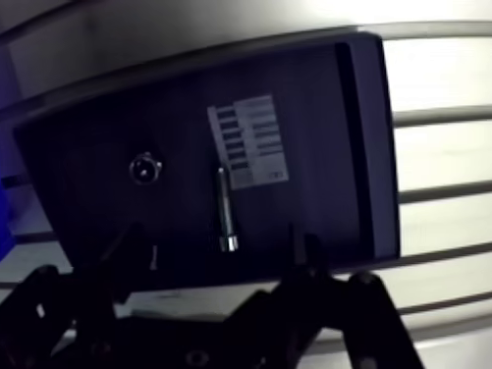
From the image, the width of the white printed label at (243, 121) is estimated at 3.5 centimeters.
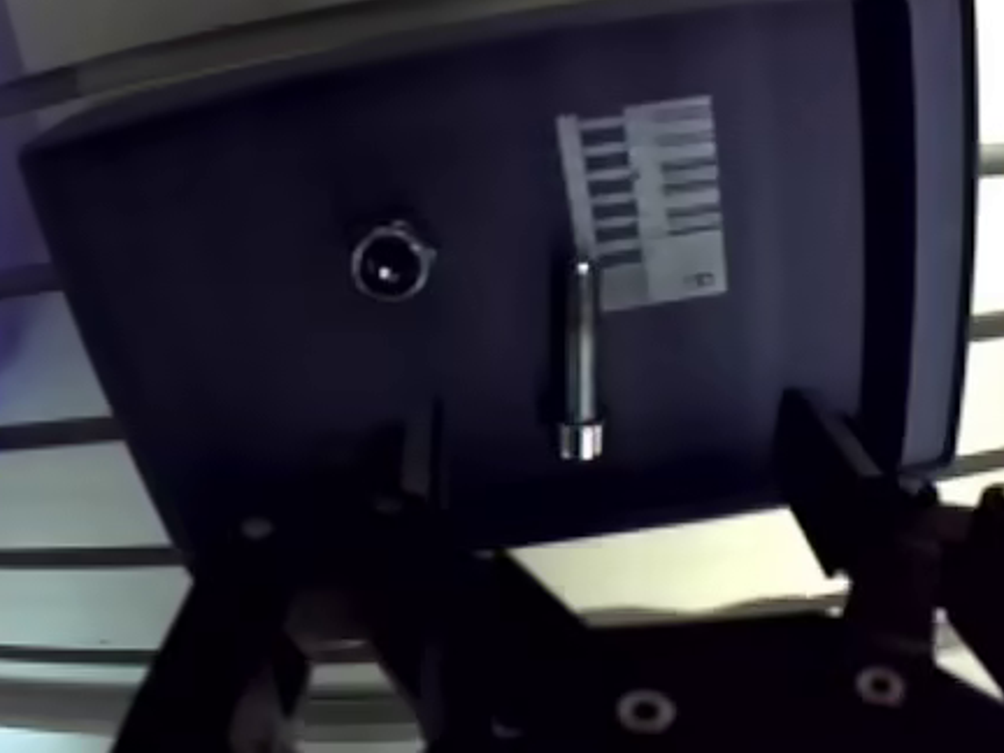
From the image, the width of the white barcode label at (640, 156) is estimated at 3.5 centimeters.
